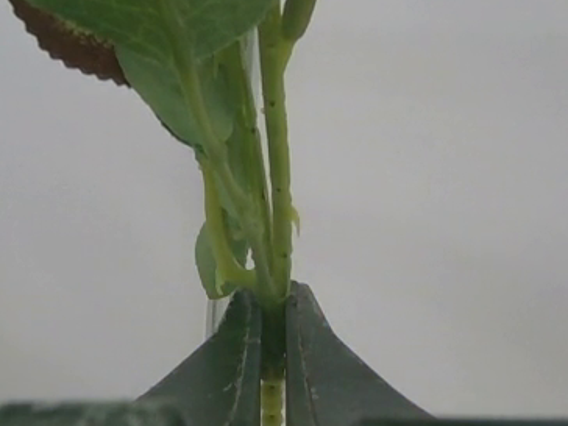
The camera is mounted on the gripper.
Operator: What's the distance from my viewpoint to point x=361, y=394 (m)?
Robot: ~0.082m.
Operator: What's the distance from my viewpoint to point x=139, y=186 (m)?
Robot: ~0.569m.
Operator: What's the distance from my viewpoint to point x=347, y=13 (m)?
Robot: ~0.504m.
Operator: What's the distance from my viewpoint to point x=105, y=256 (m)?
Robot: ~0.566m.
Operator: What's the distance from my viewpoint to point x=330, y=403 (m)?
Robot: ~0.078m.
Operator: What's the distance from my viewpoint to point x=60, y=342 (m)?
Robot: ~0.561m.
